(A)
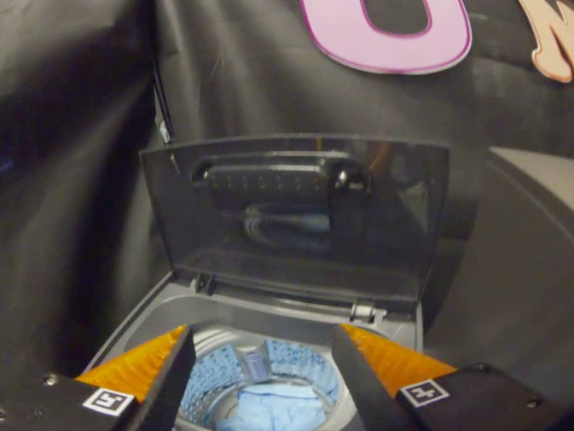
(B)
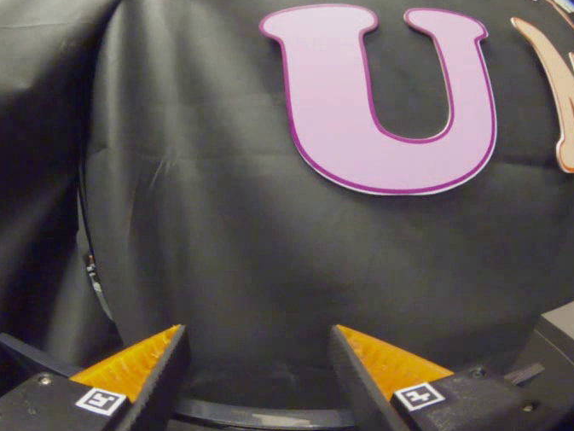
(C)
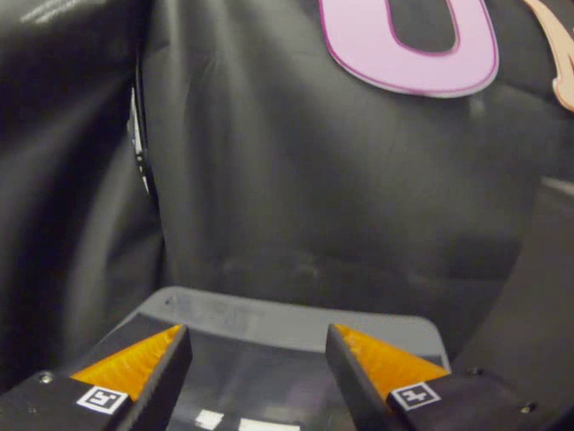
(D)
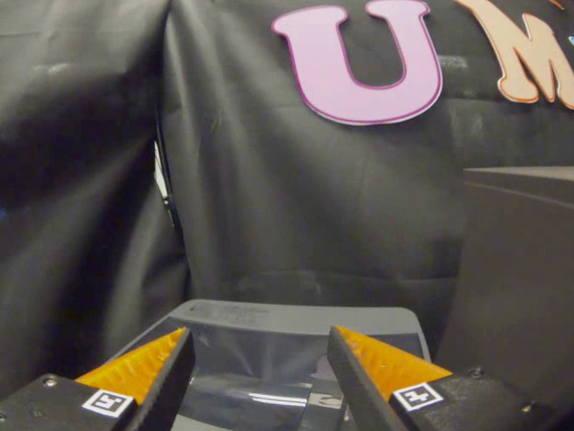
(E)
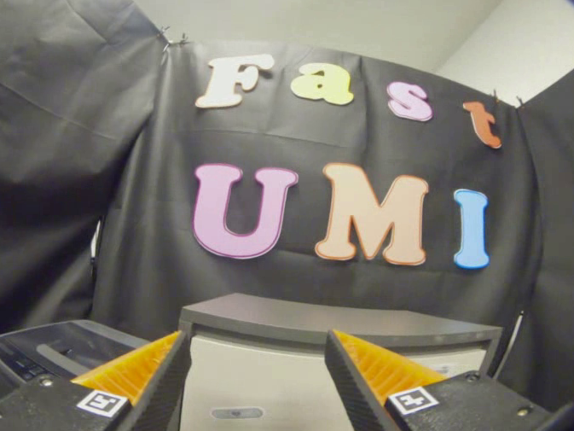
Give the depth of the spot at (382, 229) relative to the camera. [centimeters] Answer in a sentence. In this image, the depth of the spot at (382, 229) is roughly 64.7 centimetres.
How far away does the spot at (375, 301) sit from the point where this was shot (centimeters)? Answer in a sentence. The z-distance from the camera to the spot at (375, 301) is 61.0 centimetres.
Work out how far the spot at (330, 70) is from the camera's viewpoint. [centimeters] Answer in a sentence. The spot at (330, 70) lies at roughly 79.8 centimetres from the camera.
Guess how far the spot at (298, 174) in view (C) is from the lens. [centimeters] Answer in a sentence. The distance from the camera to the spot at (298, 174) in view (C) is 29.9 centimetres.
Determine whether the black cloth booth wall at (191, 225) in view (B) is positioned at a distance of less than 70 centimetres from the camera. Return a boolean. true
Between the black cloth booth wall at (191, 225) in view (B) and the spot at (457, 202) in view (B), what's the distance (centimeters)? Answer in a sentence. Going straight from the black cloth booth wall at (191, 225) in view (B) to the spot at (457, 202) in view (B) covers 29.7 centimetres.
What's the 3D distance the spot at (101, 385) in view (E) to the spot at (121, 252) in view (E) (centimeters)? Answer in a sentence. From the spot at (101, 385) in view (E) to the spot at (121, 252) in view (E) it is 65.6 centimetres.
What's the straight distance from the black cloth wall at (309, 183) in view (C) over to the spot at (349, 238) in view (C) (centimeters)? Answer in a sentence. The 3D distance between the black cloth wall at (309, 183) in view (C) and the spot at (349, 238) in view (C) comes to 8.5 centimetres.
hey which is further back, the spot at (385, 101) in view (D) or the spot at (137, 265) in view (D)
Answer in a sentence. Of the pair the spot at (385, 101) in view (D) and the spot at (137, 265) in view (D), the one farther out is the spot at (137, 265) in view (D).
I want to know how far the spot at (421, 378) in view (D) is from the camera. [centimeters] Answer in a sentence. In camera coordinates, the spot at (421, 378) in view (D) has a depth of 8.2 centimetres.
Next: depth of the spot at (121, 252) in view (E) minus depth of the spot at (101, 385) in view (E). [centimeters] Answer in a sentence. The additional distance from the camera to the spot at (121, 252) in view (E), beyond the spot at (101, 385) in view (E), is 55.2 centimetres.
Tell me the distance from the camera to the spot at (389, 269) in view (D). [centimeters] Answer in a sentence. Along the camera's viewing axis, the spot at (389, 269) in view (D) is 38.4 centimetres out.
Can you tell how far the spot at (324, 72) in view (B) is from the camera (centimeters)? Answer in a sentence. In camera coordinates, the spot at (324, 72) in view (B) has a depth of 26.4 centimetres.
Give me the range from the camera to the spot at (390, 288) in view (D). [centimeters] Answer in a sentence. Looking through the camera, the spot at (390, 288) in view (D) is about 38.8 centimetres away.
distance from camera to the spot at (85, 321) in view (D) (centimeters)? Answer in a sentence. Looking through the camera, the spot at (85, 321) in view (D) is about 31.9 centimetres away.
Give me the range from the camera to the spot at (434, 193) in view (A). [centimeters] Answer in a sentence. Along the camera's viewing axis, the spot at (434, 193) in view (A) is 22.7 centimetres out.
